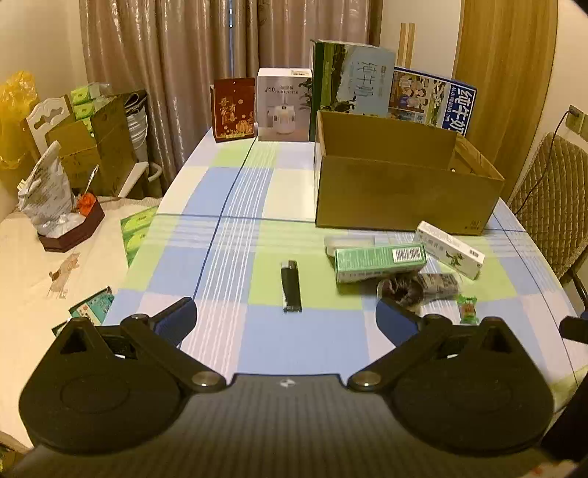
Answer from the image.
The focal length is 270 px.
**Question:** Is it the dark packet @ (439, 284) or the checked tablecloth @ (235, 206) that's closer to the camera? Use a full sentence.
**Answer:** In this photo, of the dark packet @ (439, 284) and the checked tablecloth @ (235, 206), the one closer to the camera is the dark packet.

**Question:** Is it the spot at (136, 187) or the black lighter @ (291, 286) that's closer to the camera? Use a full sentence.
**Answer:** In this photo, of the spot at (136, 187) and the black lighter @ (291, 286), the one closer to the camera is the black lighter @ (291, 286).

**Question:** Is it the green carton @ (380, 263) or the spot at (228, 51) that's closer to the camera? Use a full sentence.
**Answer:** In this photo, of the green carton @ (380, 263) and the spot at (228, 51), the one closer to the camera is the green carton @ (380, 263).

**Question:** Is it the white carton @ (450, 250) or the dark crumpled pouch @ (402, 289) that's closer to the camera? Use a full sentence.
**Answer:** In this photo, of the white carton @ (450, 250) and the dark crumpled pouch @ (402, 289), the one closer to the camera is the dark crumpled pouch.

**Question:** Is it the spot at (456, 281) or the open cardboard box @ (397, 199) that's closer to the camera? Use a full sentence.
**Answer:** In this photo, of the spot at (456, 281) and the open cardboard box @ (397, 199), the one closer to the camera is the spot at (456, 281).

